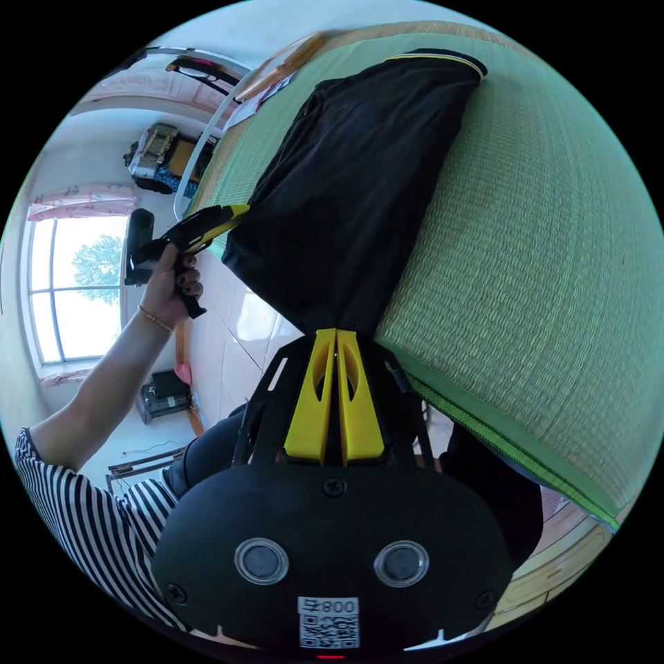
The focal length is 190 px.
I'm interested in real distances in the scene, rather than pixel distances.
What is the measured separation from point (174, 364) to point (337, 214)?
462.8 cm

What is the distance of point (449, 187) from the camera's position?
0.148 meters

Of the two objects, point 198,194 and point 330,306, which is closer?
point 330,306

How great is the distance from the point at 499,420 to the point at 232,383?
2191mm

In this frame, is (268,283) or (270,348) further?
(270,348)

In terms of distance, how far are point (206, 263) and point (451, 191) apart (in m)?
3.045

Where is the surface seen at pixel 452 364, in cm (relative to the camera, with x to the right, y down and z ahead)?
(10.8, 2.6, 15.8)

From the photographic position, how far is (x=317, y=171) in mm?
217

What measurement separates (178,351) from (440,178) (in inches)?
177.29

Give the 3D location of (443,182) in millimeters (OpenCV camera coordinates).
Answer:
(116, -164, 150)

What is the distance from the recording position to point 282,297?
0.860ft

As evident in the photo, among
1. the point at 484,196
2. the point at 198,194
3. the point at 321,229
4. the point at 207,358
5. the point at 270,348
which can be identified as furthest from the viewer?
the point at 207,358

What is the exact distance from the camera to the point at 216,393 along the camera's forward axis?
2.241 metres

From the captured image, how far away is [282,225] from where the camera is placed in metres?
0.249

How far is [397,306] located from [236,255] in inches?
11.82

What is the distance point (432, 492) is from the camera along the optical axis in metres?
0.041

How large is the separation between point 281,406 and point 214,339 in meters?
2.504

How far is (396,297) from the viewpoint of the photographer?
188 mm

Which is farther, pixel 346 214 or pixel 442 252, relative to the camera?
pixel 346 214

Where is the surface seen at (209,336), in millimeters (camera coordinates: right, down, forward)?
(-1618, 3, 2214)

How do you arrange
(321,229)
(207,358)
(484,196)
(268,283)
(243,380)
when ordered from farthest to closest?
(207,358), (243,380), (268,283), (321,229), (484,196)

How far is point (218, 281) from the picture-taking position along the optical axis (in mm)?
2014

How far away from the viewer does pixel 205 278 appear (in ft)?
7.541
